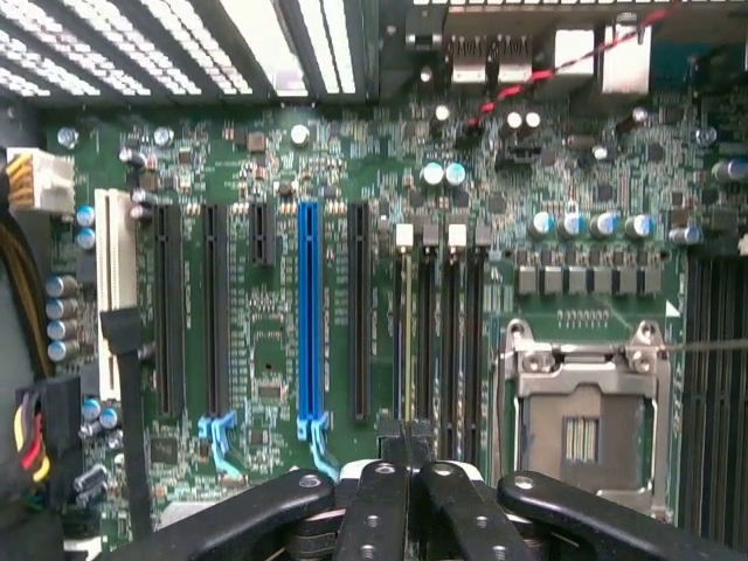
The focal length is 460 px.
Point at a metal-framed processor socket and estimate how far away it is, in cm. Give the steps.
Pixel: (584, 422)
Edges: (513, 418), (669, 419)
Size in pixels = √((669 − 513)² + (419 − 418)²) = 156 px
Actual size ≈ 6.8 cm
Depth = focal length × actual size ÷ size in pixels = 460 × 6.8 ÷ 156 = 20.1 cm
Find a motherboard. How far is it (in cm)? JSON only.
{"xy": [282, 352], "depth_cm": 20.1}
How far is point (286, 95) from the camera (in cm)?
18.8
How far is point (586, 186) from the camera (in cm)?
19.5
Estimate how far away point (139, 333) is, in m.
0.18
